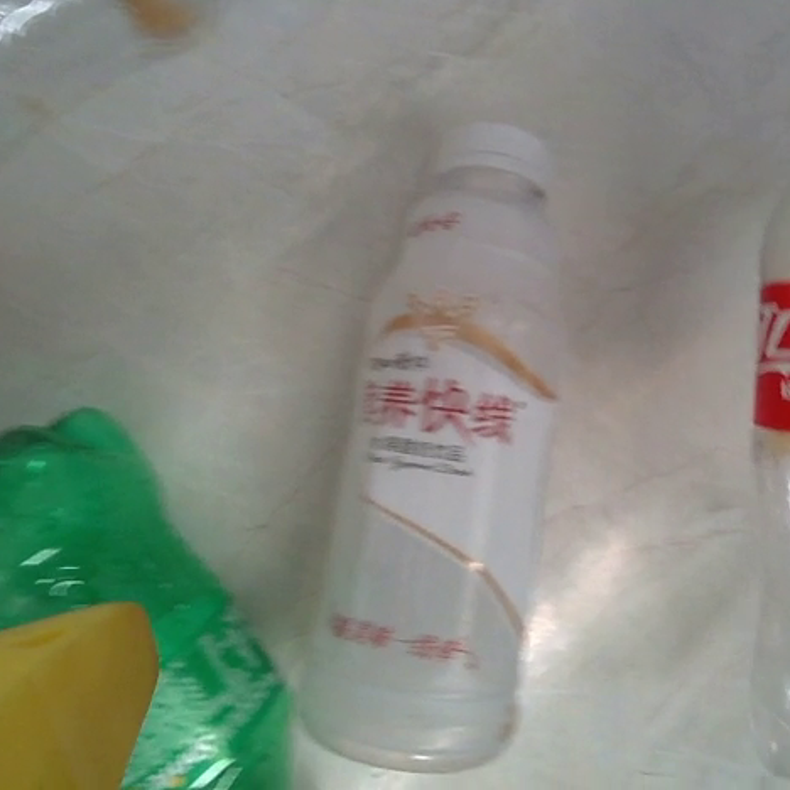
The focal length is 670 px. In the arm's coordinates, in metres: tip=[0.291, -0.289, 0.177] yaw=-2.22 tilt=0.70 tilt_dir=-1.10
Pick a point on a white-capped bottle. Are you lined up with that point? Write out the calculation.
White-capped bottle: at (448, 470)
Spot straight below the gripper: (350, 564)
Error right in the image ≈ 0.024 m
Error up in the image ≈ 0.028 m
Image right, in the arm's axes = (cos(yaw), sin(yaw)) = (cos(-2.22), sin(-2.22)) = (-0.605, -0.797)
Image up, in the arm's axes = (-sin(yaw), cos(yaw)) = (0.797, -0.605)
Move = error right × image right + error up × image up = 0.024 × (-0.605, -0.797) + 0.028 × (0.797, -0.605) = (0.008, -0.036) m
New position = tip + move = (0.291, -0.289) + (0.008, -0.036) = (0.299, -0.325) m
Length of the move = √(0.008² + (-0.036)²) = 0.037 m
Lined up (within 0.02 m)? 0.037 ≥ 0.02, so no
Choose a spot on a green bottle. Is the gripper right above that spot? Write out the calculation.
Green bottle: at (102, 554)
Spot straight below the gripper: (350, 564)
Error right in the image ≈ -0.066 m
Error up in the image ≈ 0.005 m
Image right, in the arm's axes = (cos(yaw), sin(yaw)) = (cos(-2.22), sin(-2.22)) = (-0.605, -0.797)
Image up, in the arm's axes = (-sin(yaw), cos(yaw)) = (0.797, -0.605)
Move = error right × image right + error up × image up = -0.066 × (-0.605, -0.797) + 0.005 × (0.797, -0.605) = (0.044, 0.050) m
New position = tip + move = (0.291, -0.289) + (0.044, 0.050) = (0.335, -0.239) m
Length of the move = √(0.044² + 0.050²) = 0.067 m
Lined up (within 0.02 m)? 0.067 ≥ 0.02, so no
